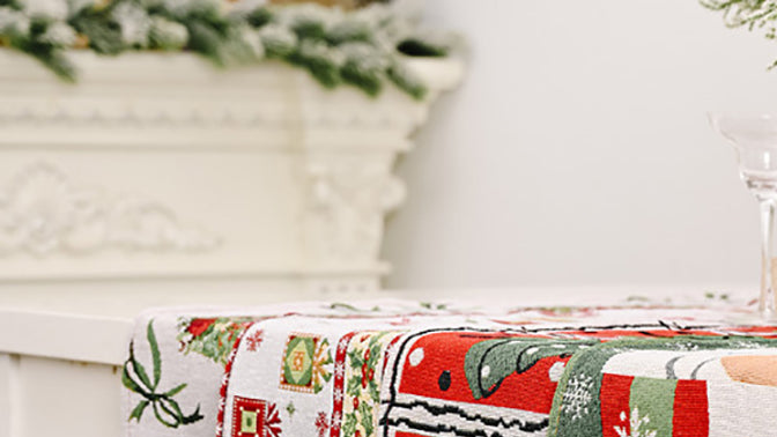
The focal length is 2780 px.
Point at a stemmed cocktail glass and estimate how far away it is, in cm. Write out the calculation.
Location: (769, 170)
Opposite edges: (767, 320), (769, 112)
Apparent size = sqrt((769 - 767)**2 + (320 - 112)**2) = 208 px
Physical size ~ 15.4 cm
Distance from the camera = focal length * physical size / apparent size = 2780 * 15.4 / 208 = 205.8 cm
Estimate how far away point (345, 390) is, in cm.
178.1
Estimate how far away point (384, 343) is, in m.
1.762
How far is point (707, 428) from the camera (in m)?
1.567
